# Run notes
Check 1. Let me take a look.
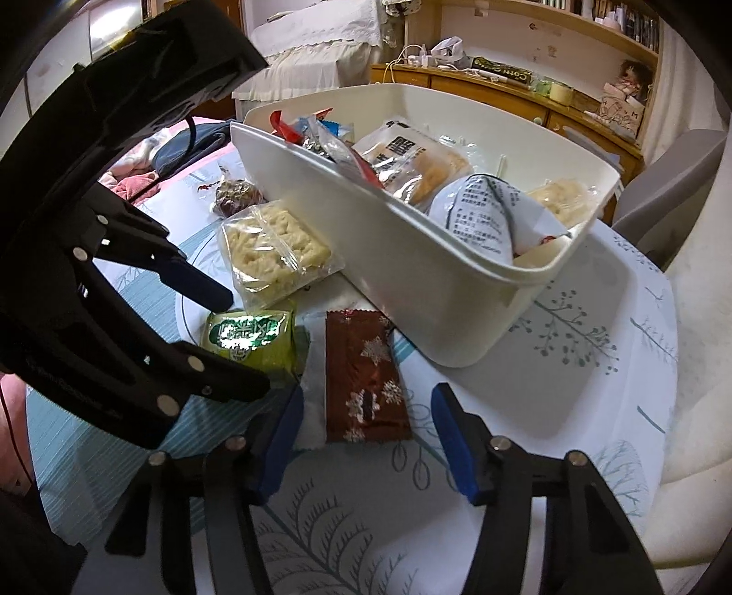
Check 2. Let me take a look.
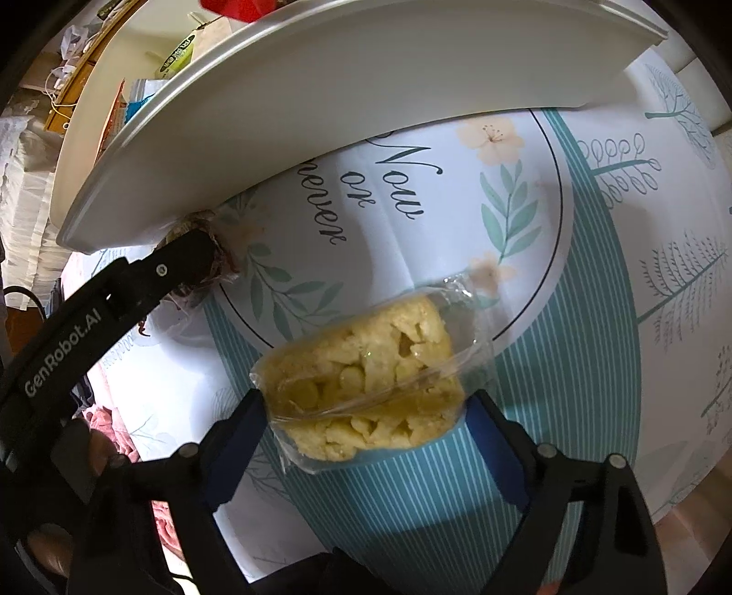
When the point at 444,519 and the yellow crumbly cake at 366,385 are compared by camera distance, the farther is the point at 444,519.
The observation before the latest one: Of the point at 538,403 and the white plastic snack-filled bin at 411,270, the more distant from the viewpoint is the point at 538,403.
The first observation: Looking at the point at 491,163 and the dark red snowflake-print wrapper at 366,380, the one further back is the point at 491,163.
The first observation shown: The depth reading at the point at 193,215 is 26 cm.
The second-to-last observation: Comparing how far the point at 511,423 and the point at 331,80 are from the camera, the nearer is the point at 511,423.
